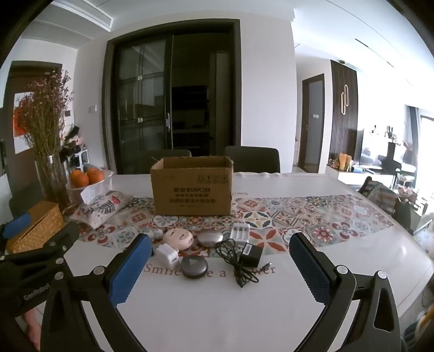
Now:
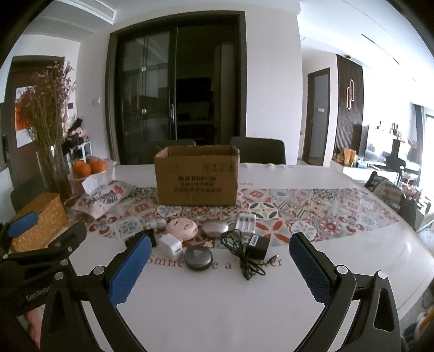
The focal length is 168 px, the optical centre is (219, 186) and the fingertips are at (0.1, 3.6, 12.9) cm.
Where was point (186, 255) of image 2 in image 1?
[182, 264]
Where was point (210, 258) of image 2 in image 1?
[206, 267]
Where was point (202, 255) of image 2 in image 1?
[197, 263]
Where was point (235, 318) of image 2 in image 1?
[229, 322]
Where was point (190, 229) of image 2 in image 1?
[186, 239]
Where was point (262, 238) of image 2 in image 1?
[255, 247]
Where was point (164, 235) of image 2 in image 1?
[160, 245]
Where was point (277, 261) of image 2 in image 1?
[270, 268]
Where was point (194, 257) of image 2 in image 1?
[190, 265]
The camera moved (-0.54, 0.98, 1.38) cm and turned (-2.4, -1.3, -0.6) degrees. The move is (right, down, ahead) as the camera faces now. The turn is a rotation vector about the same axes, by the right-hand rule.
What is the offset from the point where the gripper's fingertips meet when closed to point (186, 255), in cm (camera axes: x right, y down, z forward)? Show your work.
Match in image 1: (182, 264)
Lens distortion: small
Without the rotation = (182, 264) rotated by (2.4, 1.3, 0.6) degrees = (186, 255)
Parallax in x = 186 - 186 = 0 px, too small to triangulate
Estimated depth ~ 28.7 cm
Right of the camera ~ -6.1 cm
Down from the camera ~ 12.8 cm
From the fingertips = (right, down, depth) - fingertips = (-6.1, 12.8, 28.7) - (0.1, 3.6, 12.9) = (-6.2, 9.2, 15.8) cm
Between the fingers? no
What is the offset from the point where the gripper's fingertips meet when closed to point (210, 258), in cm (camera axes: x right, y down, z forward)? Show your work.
Match in image 1: (206, 267)
Lens distortion: small
Without the rotation = (206, 267) rotated by (2.4, 1.3, 0.6) degrees = (209, 258)
Parallax in x = 209 - 210 = -1 px, too small to triangulate
Estimated depth ~ 28.3 cm
Right of the camera ~ -1.6 cm
Down from the camera ~ 13.1 cm
From the fingertips = (right, down, depth) - fingertips = (-1.6, 13.1, 28.3) - (0.1, 3.6, 12.9) = (-1.7, 9.5, 15.4) cm
Between the fingers? no
